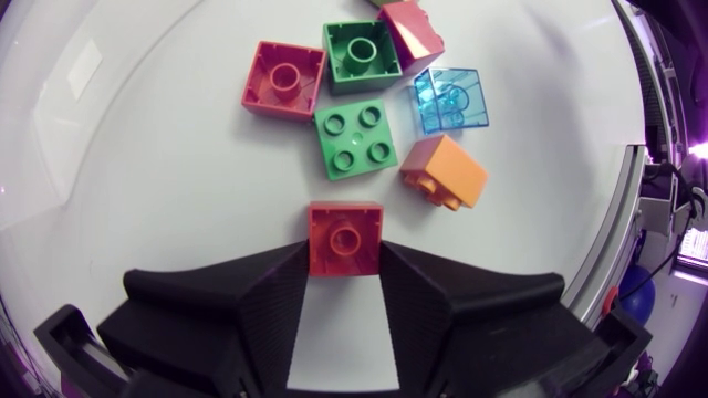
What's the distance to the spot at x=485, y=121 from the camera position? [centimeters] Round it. 11 centimeters
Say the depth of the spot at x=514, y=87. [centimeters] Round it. 14 centimeters
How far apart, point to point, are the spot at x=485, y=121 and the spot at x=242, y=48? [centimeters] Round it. 14 centimeters
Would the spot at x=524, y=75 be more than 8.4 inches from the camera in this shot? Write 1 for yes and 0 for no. 0
